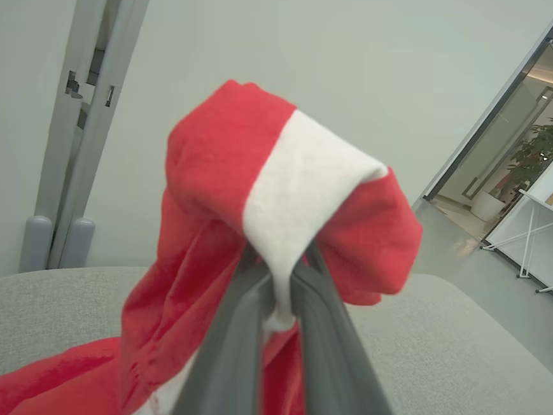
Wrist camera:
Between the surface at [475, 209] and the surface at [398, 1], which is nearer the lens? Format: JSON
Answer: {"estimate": "surface at [398, 1]"}
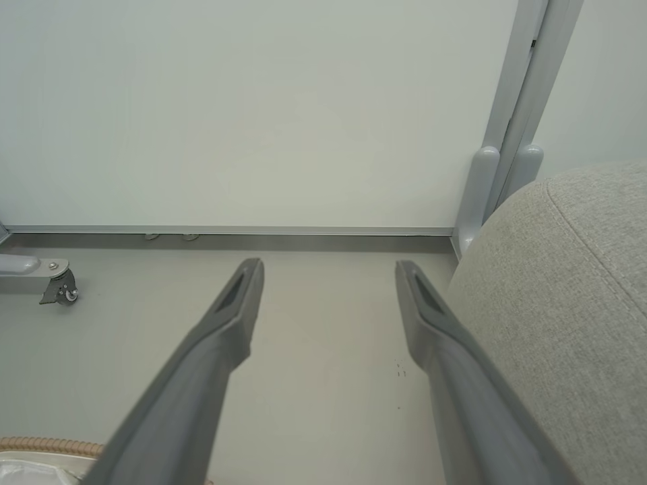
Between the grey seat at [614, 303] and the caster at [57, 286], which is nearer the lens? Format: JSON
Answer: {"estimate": "grey seat"}
